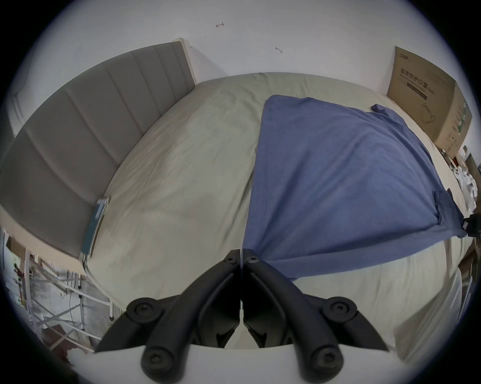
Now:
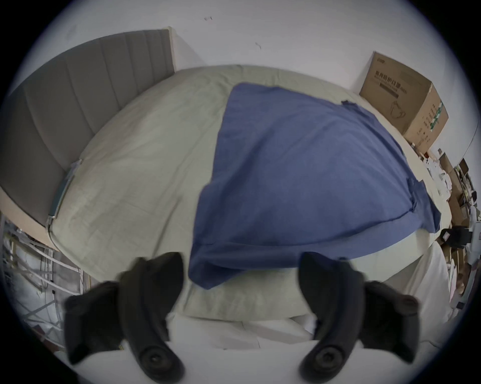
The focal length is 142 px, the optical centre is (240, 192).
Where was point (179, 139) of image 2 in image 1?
[214, 189]
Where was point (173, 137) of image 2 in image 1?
[207, 186]
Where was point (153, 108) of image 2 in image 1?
[179, 139]
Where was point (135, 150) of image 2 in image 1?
[167, 198]
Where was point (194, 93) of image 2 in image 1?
[221, 118]
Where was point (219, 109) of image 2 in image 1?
[253, 143]
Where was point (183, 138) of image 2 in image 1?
[218, 187]
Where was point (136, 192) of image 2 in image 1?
[177, 254]
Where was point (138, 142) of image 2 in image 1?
[168, 187]
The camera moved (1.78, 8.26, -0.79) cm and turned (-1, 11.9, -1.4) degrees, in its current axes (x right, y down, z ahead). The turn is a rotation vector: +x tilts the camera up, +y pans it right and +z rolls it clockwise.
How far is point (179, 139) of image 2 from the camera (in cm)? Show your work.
In image 1: (214, 189)
Lens distortion: too large to triangulate
Estimated depth: about 22.3 cm
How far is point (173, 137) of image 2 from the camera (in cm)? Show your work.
In image 1: (207, 186)
Lens distortion: too large to triangulate
Estimated depth: about 22.7 cm
